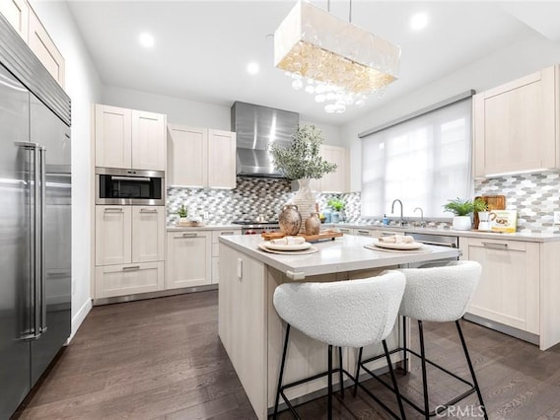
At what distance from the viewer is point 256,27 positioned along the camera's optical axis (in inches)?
95.6

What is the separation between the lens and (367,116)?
474 centimetres

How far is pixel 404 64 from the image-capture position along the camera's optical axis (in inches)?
125

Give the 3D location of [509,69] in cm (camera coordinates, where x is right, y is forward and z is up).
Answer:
(248, 288, 153)

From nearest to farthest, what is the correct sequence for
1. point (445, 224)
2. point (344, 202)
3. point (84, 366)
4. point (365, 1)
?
point (84, 366)
point (365, 1)
point (445, 224)
point (344, 202)

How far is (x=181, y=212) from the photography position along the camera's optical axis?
12.0 feet

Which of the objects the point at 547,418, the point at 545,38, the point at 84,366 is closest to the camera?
the point at 547,418

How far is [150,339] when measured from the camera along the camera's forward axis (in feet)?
7.00

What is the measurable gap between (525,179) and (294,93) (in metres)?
2.94

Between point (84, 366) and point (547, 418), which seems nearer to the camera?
point (547, 418)

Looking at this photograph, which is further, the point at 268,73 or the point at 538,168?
the point at 268,73

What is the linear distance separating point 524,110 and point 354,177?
8.83ft

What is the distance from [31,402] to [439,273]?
2.31m

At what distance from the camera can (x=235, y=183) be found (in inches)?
157

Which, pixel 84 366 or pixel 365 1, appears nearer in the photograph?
pixel 84 366

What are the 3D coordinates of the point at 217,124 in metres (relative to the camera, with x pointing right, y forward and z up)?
(-1.07, 4.25, 1.45)

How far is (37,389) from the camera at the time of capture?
147cm

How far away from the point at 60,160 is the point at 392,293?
2.24 metres

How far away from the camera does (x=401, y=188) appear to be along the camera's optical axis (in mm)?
4116

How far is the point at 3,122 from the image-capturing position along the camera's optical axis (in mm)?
1092

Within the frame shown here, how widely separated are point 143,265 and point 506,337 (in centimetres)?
381

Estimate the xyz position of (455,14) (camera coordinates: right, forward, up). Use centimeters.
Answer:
(157, 235, 175)

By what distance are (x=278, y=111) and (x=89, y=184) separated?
305cm
